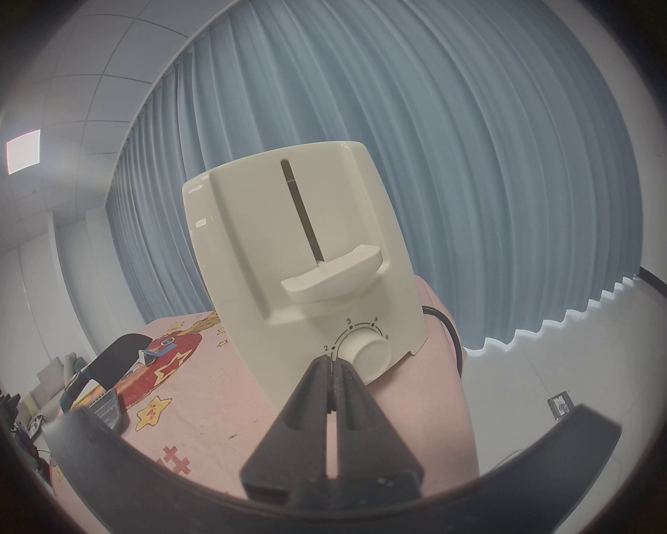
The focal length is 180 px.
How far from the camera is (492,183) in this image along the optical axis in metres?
0.560

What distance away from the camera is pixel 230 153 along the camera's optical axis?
783 millimetres

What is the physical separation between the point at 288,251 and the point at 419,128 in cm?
82.6

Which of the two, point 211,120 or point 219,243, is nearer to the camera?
point 219,243

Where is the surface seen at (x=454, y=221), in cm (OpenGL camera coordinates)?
(51.3, 18.9, -66.5)

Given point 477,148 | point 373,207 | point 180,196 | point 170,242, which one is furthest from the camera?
point 170,242

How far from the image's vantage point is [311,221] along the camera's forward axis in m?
0.094

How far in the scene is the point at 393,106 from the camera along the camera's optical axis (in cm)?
55.9

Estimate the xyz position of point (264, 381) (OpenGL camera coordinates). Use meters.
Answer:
(-0.040, -0.067, -0.089)

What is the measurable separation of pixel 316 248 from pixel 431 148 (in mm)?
792

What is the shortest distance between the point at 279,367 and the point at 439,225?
2.646ft

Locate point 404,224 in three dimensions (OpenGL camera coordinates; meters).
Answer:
(0.308, 0.184, -0.747)

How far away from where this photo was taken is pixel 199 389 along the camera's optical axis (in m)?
0.152

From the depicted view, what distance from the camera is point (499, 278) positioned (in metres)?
0.669

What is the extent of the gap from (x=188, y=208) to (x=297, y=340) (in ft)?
0.289

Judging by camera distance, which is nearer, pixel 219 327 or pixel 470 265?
pixel 219 327

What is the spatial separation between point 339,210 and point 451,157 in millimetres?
781

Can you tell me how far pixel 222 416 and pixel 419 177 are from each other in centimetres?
83.8

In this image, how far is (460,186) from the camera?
23.74 inches

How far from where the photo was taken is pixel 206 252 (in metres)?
0.075

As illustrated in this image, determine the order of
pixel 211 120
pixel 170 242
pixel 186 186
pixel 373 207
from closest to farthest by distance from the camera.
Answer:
pixel 186 186 < pixel 373 207 < pixel 211 120 < pixel 170 242

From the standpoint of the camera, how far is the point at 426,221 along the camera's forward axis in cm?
68.5

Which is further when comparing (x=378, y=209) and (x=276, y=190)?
(x=378, y=209)
